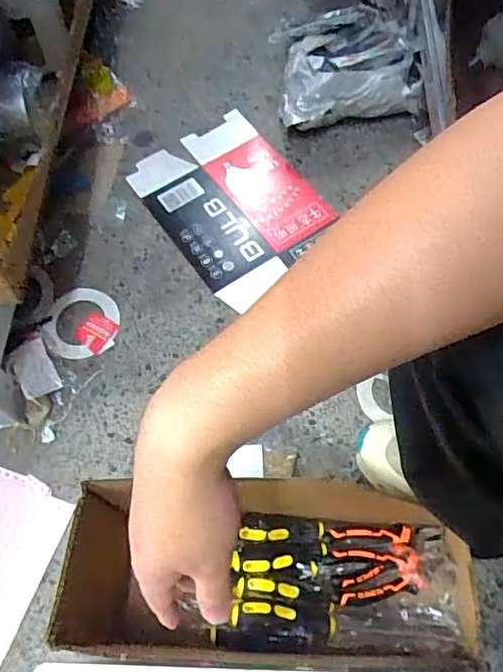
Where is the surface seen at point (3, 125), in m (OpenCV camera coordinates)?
(-0.335, -0.285, 0.790)

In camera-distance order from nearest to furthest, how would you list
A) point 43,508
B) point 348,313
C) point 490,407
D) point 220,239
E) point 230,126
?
1. point 348,313
2. point 490,407
3. point 43,508
4. point 220,239
5. point 230,126

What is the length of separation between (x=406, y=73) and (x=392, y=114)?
6.6 centimetres

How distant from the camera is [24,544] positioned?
74.5 centimetres

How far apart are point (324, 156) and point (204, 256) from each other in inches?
11.20

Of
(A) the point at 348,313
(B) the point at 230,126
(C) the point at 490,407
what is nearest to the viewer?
(A) the point at 348,313

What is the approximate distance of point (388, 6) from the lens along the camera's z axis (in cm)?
110.6

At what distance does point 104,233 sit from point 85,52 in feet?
1.31

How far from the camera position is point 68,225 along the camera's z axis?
0.95 metres

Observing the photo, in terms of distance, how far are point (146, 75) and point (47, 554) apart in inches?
33.76

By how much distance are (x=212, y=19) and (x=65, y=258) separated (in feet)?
2.00

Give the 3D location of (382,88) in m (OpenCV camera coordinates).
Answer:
(0.214, -0.404, 0.947)

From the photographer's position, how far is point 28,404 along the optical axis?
0.81 metres

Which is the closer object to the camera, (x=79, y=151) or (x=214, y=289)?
(x=214, y=289)

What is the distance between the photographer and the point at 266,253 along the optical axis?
2.983 ft

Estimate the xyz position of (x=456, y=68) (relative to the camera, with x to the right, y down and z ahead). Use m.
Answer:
(0.307, -0.400, 0.865)

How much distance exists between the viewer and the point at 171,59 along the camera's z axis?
112.8 centimetres

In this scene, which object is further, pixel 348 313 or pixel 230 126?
pixel 230 126

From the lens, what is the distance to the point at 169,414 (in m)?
0.28

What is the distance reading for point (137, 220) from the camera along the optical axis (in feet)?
3.13

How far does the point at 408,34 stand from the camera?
0.98m

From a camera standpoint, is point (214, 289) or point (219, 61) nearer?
point (214, 289)

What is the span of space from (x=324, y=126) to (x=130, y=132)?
34.1 cm
